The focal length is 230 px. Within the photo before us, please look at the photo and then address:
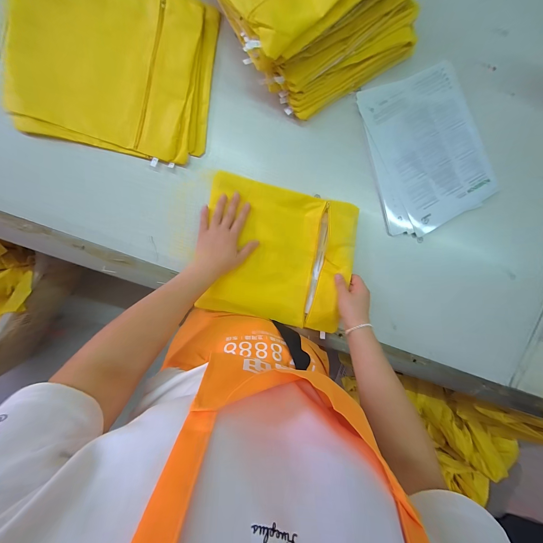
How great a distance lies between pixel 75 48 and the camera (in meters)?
0.395

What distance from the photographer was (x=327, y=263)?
18.37 inches

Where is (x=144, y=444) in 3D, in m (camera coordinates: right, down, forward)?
(-0.092, 0.126, 0.169)

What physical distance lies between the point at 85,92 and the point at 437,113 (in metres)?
0.654

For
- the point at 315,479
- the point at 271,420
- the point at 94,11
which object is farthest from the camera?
the point at 94,11

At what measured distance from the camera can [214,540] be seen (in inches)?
4.96

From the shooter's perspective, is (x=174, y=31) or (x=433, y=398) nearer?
(x=174, y=31)

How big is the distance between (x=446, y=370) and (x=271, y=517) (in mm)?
553

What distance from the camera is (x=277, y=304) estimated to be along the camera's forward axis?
477 mm

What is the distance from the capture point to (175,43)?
411 mm

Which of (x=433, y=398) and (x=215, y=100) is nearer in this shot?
(x=215, y=100)

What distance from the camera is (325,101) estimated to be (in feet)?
1.451

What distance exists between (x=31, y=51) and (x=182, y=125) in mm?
256

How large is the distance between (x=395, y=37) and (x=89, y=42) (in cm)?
53.0

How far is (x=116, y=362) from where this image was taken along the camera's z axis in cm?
29.5

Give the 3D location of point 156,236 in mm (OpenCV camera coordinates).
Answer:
(-224, -68, 453)

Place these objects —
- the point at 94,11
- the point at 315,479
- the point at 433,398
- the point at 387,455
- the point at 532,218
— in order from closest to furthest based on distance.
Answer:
the point at 315,479, the point at 387,455, the point at 94,11, the point at 532,218, the point at 433,398

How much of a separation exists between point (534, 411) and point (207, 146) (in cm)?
102.1

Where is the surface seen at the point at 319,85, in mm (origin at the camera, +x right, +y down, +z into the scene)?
(88, -337, 423)

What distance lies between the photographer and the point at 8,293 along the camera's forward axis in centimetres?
81.6

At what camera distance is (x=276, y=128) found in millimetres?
454

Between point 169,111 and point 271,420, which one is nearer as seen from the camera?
point 271,420

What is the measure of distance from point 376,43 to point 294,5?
0.168 metres
